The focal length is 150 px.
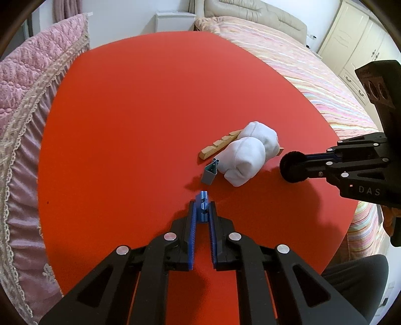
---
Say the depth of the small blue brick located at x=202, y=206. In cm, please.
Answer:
11.6
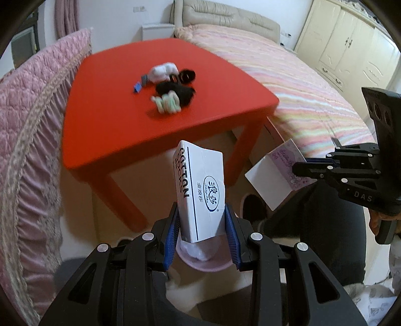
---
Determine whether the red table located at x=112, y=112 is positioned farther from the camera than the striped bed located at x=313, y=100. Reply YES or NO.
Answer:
NO
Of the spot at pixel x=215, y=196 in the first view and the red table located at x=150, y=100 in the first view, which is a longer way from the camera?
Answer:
red table located at x=150, y=100 in the first view
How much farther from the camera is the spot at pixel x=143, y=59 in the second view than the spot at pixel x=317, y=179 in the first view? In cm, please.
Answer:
21.5
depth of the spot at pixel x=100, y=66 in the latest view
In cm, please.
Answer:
35.3
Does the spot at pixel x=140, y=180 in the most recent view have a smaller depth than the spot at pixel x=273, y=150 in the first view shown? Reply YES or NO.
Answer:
NO
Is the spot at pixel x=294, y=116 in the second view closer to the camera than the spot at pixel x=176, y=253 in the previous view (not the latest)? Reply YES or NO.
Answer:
NO
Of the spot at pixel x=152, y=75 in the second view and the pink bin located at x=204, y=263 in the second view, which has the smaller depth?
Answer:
spot at pixel x=152, y=75 in the second view
